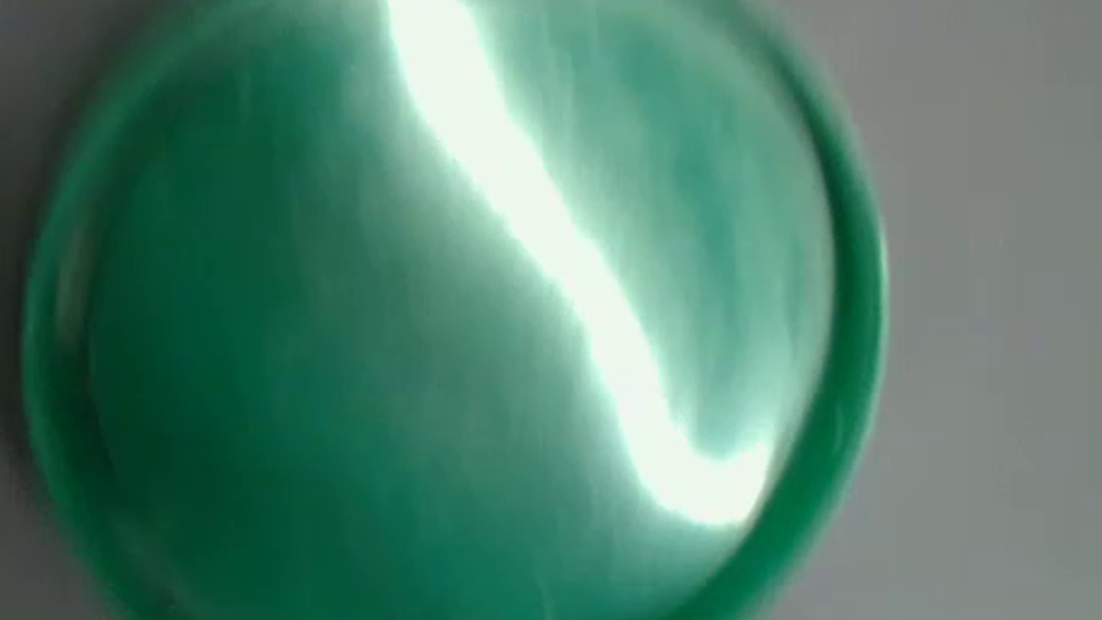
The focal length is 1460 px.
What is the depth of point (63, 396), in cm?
15.3
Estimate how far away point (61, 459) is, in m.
0.154
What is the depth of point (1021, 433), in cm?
17.0
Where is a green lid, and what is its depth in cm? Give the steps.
Location: (449, 326)
Endpoints: (33, 253), (870, 393)
Size in pixels = sqrt((870 - 33)^2 + (393 - 253)^2) = 849 px
Actual size ≈ 9.0 cm
Distance from the camera = focal length * actual size / size in pixels = 1460 * 9.0 / 849 = 15.5 cm
